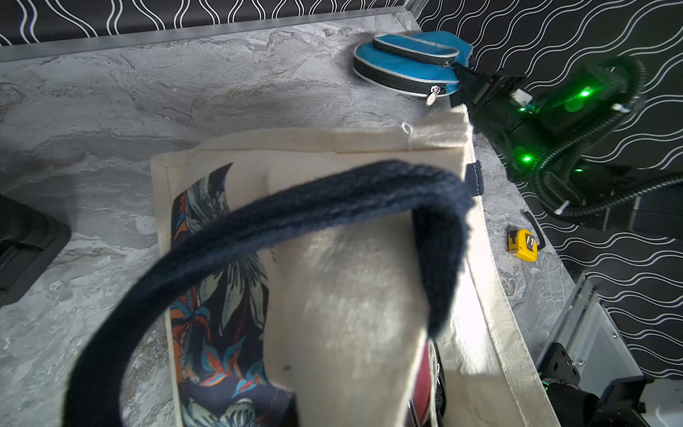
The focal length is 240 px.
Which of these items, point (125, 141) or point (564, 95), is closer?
point (564, 95)

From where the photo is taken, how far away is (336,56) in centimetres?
44.8

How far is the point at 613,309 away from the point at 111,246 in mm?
922

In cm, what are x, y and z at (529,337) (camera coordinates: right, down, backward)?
(35.5, 22.9, -43.8)

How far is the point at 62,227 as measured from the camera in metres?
0.23

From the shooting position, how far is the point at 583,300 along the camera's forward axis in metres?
0.52

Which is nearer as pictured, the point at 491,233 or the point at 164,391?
the point at 164,391

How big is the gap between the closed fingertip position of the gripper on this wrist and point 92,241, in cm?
29.3

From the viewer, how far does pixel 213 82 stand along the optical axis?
1.124ft

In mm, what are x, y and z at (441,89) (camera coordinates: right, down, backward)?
(175, -180, -398)

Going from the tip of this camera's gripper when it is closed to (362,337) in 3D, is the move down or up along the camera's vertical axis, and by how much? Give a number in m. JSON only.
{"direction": "up", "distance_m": 0.021}

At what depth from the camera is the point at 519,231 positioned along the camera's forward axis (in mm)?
476

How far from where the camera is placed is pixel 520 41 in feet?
1.59

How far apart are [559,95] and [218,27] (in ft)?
1.49

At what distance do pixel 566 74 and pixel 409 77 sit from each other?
0.32 m

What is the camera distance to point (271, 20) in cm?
42.9

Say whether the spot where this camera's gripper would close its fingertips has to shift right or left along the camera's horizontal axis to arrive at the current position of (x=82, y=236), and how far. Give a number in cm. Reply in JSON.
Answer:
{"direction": "left", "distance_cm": 25.9}

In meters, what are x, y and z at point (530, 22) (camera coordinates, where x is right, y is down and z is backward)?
(0.376, -0.330, -0.461)

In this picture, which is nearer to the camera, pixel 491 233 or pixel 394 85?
pixel 394 85

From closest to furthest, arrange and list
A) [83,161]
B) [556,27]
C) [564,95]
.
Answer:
1. [564,95]
2. [83,161]
3. [556,27]

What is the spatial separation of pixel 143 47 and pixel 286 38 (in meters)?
0.21

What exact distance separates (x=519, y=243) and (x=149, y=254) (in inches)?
23.56

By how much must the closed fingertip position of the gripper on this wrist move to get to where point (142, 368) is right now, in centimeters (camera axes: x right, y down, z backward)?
(-19.0, 10.0, -13.8)

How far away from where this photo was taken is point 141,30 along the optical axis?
343mm

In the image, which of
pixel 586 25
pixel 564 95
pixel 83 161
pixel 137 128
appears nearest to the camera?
pixel 564 95

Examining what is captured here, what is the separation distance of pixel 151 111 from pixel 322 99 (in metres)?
0.24

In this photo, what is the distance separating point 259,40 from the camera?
394 millimetres
